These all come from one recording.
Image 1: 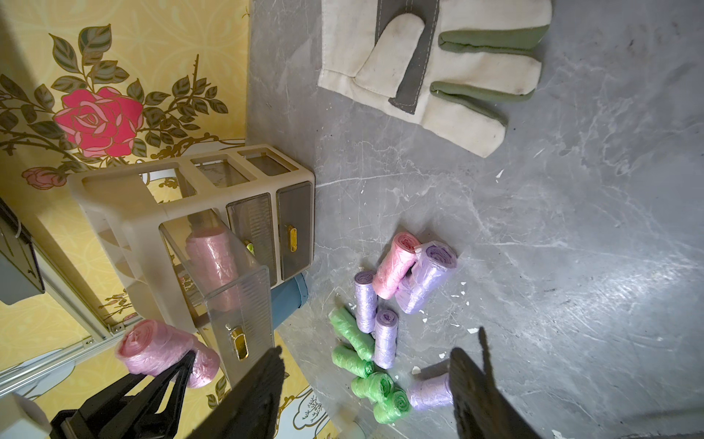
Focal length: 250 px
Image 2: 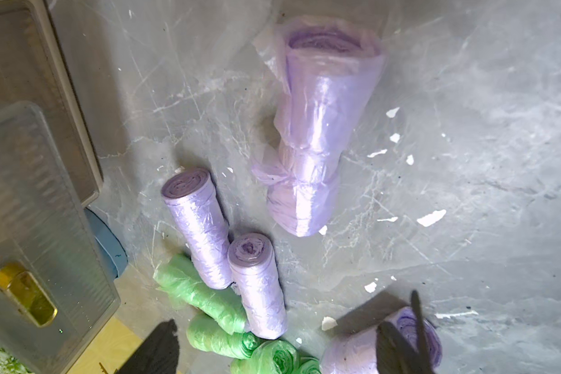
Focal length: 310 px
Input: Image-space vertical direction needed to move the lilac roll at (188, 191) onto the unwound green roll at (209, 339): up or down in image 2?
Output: down
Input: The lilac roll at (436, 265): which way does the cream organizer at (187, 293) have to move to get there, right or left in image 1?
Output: right
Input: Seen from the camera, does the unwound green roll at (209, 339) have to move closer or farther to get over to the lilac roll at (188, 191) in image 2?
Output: closer
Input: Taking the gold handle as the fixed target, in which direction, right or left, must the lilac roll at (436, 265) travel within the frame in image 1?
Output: left
